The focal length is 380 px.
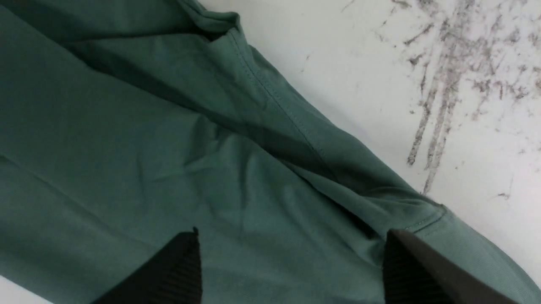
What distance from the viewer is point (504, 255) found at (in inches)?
9.45

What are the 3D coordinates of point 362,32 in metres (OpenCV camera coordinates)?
(0.050, -0.077, 0.233)

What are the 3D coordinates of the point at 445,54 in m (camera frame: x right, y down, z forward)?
(0.099, -0.062, 0.228)

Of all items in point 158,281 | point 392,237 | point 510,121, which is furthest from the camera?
point 510,121

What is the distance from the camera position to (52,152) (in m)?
0.234

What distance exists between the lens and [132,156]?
23.9cm

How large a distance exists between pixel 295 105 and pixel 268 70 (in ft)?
0.089

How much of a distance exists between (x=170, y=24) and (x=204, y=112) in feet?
0.195

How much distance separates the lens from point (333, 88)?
0.241 m

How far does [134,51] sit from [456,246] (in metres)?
0.230

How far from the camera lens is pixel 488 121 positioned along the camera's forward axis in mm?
231

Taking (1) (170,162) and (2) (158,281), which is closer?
(2) (158,281)

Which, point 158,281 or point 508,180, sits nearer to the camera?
point 158,281

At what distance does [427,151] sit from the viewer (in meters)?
0.240

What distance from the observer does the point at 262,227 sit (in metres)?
0.239

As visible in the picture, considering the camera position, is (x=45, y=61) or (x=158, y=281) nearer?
(x=158, y=281)

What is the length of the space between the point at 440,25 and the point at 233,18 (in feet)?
0.402

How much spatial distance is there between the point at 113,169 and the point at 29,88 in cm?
6.9

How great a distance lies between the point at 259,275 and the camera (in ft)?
0.809

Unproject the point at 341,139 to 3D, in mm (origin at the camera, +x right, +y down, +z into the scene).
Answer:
(39, -12, 238)

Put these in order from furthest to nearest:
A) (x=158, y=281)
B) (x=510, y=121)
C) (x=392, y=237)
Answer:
1. (x=510, y=121)
2. (x=392, y=237)
3. (x=158, y=281)

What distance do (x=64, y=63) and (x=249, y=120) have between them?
0.389ft

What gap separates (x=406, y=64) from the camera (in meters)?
0.232
